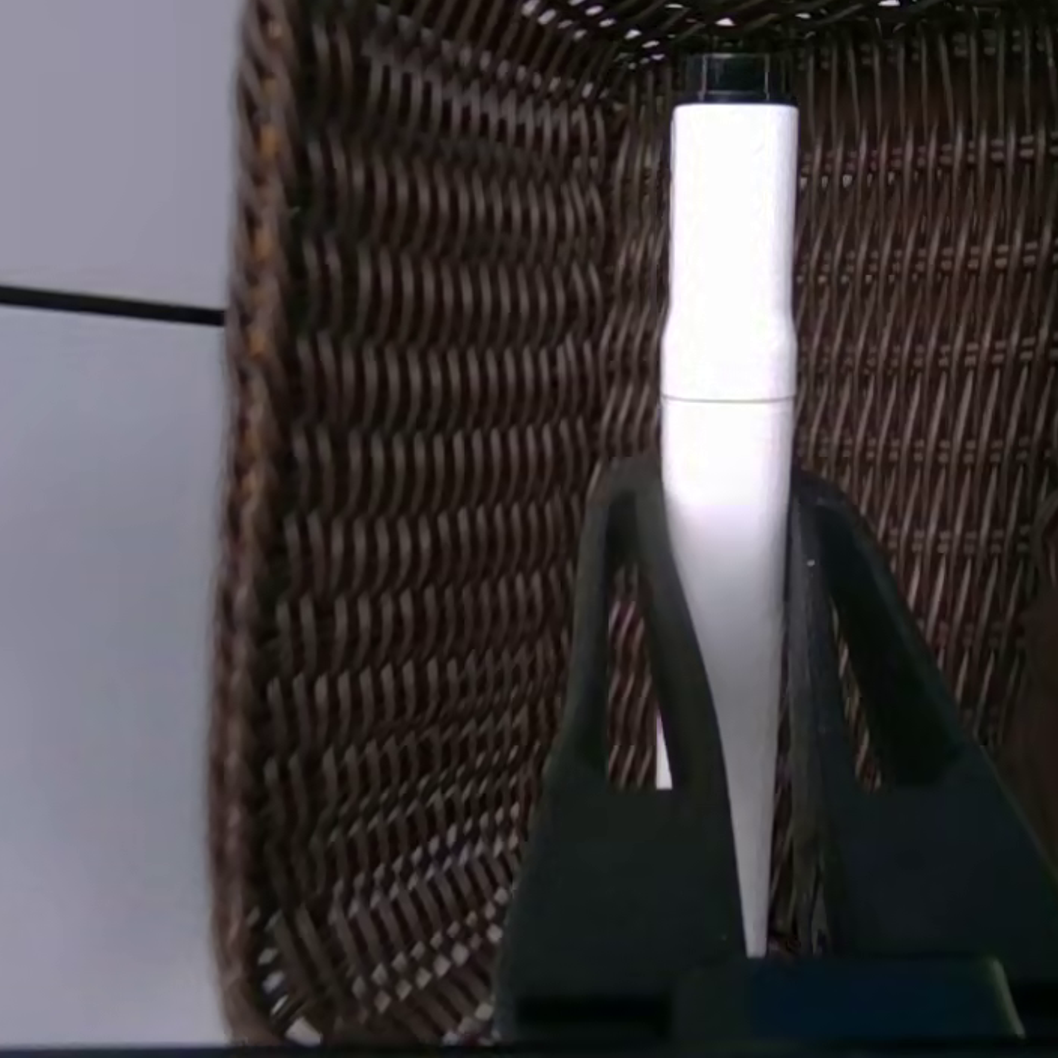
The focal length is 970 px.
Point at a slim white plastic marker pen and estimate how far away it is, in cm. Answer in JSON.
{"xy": [734, 123], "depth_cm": 10.7}
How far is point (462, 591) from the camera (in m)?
0.256
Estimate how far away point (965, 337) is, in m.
0.217
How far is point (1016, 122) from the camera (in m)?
0.206
